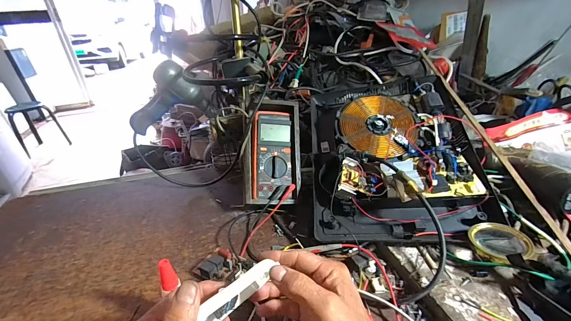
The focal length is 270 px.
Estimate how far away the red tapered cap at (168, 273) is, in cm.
31.3
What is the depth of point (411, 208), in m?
0.469
